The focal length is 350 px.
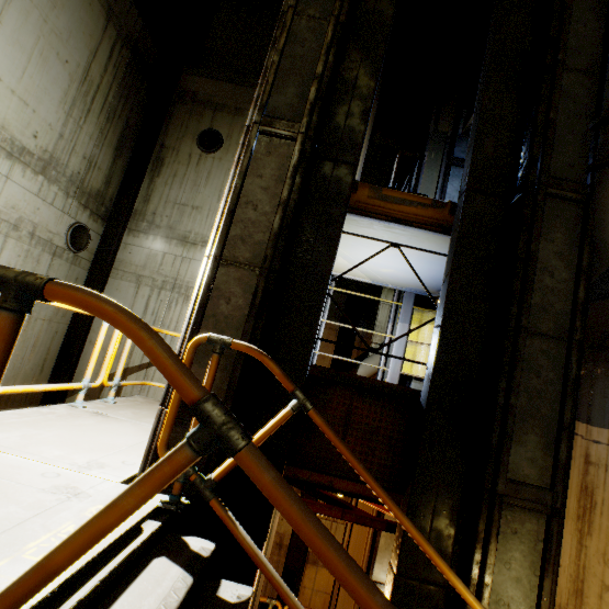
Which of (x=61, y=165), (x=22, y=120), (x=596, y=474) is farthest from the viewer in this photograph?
(x=61, y=165)

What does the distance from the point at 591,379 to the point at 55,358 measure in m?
12.4

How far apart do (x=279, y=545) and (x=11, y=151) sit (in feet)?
35.6

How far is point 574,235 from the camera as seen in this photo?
3.42 m

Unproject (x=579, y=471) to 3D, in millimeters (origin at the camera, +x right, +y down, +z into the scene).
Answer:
(4449, 2685, 5386)

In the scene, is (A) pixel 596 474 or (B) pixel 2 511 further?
(A) pixel 596 474

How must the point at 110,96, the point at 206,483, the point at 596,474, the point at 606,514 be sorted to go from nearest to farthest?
1. the point at 206,483
2. the point at 606,514
3. the point at 596,474
4. the point at 110,96

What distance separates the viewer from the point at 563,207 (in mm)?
3485

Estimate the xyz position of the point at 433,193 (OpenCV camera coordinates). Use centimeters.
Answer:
(294, -250, 782)

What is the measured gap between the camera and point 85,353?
33.6ft

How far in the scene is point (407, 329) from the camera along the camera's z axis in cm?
695

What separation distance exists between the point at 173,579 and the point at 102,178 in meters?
10.7

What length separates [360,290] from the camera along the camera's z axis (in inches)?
401

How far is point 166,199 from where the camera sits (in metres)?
11.0

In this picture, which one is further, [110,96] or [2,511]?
[110,96]

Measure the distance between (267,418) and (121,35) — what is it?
36.8ft

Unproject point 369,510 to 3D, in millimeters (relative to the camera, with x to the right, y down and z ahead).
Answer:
(1264, 3978, 6638)

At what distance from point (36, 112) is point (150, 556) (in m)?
9.24

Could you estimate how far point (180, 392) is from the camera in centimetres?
120

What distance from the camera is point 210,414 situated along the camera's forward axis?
1163mm

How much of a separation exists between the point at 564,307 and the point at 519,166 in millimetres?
1803

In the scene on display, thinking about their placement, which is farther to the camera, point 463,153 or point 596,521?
point 463,153

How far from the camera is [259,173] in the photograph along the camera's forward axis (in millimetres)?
3719
